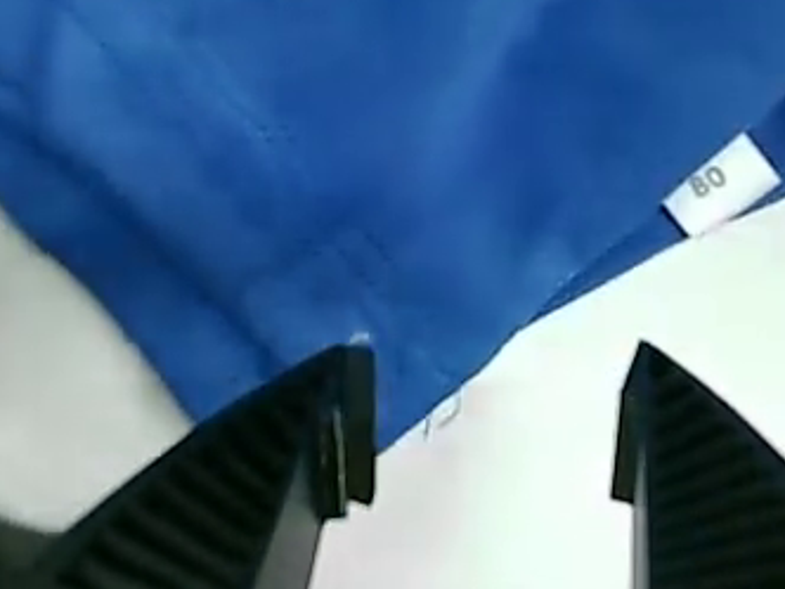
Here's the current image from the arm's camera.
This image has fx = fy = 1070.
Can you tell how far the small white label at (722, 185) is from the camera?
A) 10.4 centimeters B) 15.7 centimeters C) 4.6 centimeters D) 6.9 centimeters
B
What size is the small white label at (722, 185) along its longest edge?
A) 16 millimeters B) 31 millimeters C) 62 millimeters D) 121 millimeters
A
